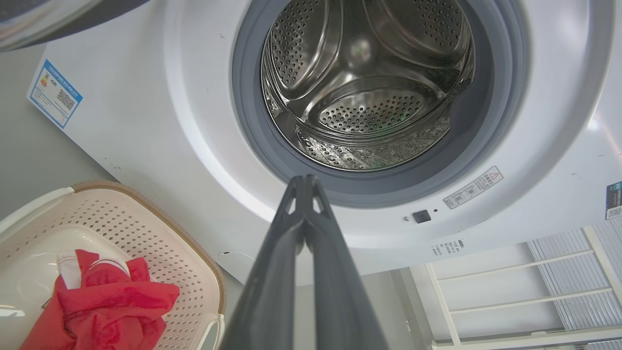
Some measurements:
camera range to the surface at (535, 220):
33 cm
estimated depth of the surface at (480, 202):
35 cm
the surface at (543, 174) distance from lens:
29 cm
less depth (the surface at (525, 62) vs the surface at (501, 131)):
the surface at (525, 62)
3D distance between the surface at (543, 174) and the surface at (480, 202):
8 cm
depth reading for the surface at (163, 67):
30 cm
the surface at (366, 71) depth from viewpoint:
65 cm
